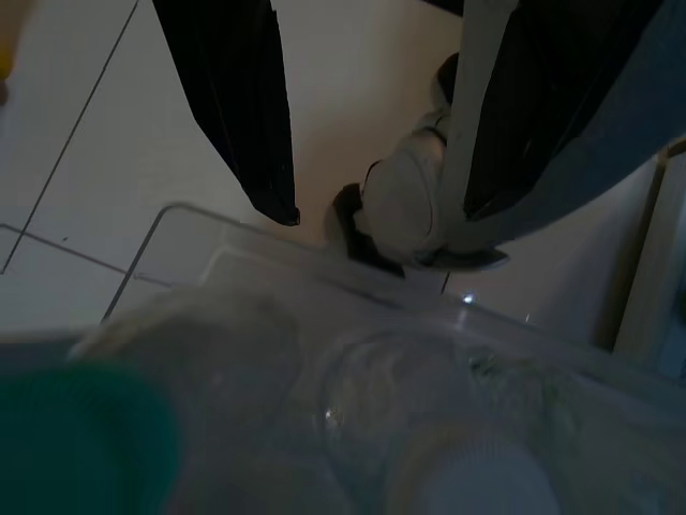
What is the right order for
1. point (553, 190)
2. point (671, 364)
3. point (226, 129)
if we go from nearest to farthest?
point (226, 129)
point (553, 190)
point (671, 364)

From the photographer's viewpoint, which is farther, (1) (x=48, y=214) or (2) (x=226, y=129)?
(1) (x=48, y=214)

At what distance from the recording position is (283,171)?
0.314 ft

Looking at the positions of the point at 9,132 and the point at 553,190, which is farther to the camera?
the point at 9,132

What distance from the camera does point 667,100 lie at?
0.114m

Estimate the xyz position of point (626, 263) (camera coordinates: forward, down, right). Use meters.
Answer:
(0.648, -0.003, 0.437)

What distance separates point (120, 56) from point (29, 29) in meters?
0.130

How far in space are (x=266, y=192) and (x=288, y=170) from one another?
0.40 inches

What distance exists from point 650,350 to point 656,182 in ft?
0.893

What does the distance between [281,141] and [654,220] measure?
729 millimetres

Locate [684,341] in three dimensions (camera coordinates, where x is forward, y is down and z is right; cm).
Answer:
(53.0, 9.7, 43.1)

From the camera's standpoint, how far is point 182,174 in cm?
61.1

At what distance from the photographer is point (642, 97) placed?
11.1 centimetres

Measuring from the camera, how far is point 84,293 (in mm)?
594

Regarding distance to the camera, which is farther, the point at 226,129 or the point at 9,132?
the point at 9,132

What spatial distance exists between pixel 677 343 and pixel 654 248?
152mm

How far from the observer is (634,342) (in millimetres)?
590

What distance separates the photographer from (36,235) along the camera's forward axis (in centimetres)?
59.4

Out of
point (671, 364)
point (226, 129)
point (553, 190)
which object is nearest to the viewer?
point (226, 129)

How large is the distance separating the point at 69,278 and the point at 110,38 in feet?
1.167

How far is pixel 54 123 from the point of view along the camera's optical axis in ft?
1.979

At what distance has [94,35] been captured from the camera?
612 millimetres

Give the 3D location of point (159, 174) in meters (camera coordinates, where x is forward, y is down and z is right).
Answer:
(0.609, -0.131, -0.266)
